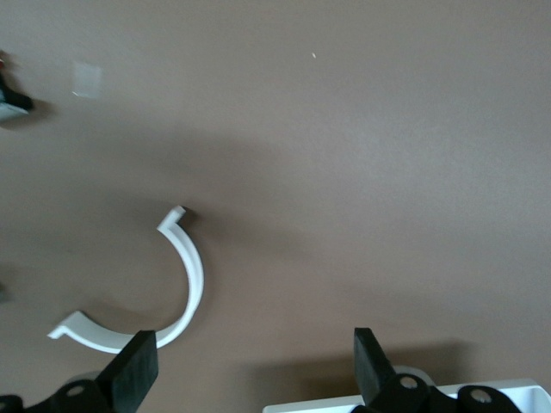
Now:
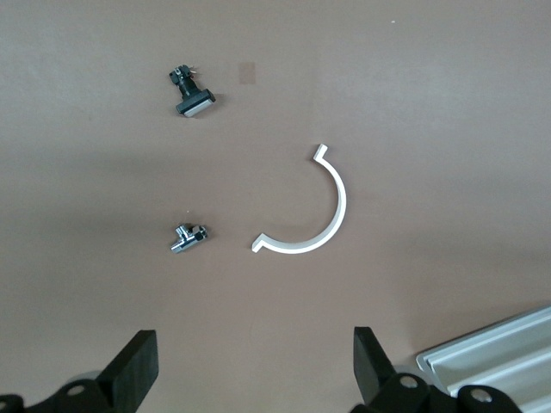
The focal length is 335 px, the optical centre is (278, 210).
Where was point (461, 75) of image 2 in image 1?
[402, 154]
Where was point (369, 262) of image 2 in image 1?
[229, 384]
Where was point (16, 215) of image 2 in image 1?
out of view
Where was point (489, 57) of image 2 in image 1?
[446, 138]
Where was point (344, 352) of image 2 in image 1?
out of view
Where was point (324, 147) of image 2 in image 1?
[175, 214]
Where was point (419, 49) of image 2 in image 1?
[346, 103]
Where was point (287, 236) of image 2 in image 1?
[116, 322]
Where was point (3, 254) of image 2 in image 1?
out of view
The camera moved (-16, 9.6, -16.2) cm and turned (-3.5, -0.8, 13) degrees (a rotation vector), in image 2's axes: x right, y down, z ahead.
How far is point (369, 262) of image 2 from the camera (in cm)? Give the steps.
In image 1: (229, 384)
Lens distortion: small
Corrected for the turn = (229, 384) rotated by (3.5, 0.8, -13) degrees = (272, 365)
Parallax in y = 365 − 262 = 103 px
Pixels from centre = 365 − 210 = 155 px
Depth = (focal length × move down − pixels from centre × move ahead) / parallax = (335 × 9.6 − 155 × (-16.2)) / 103 = (3216 − (-2511)) / 103 = 5727 / 103 = 55.6 cm
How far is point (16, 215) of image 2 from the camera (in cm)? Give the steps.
In image 1: out of view, so can't triangulate
Depth ≈ 51.2 cm
